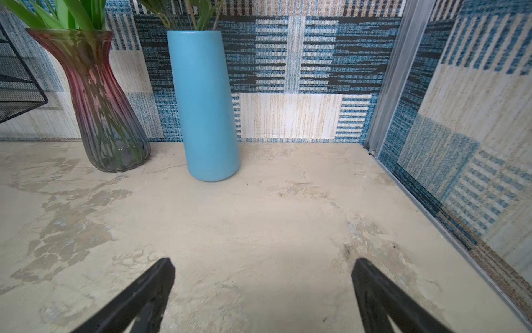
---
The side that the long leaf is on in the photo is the left.
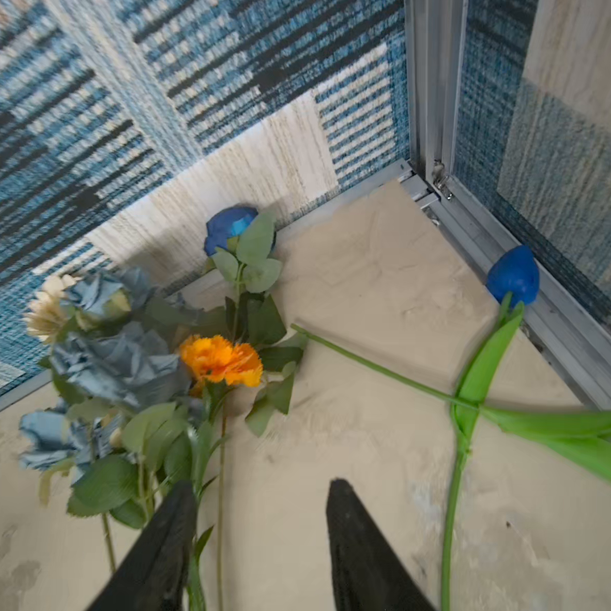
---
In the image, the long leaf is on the right.
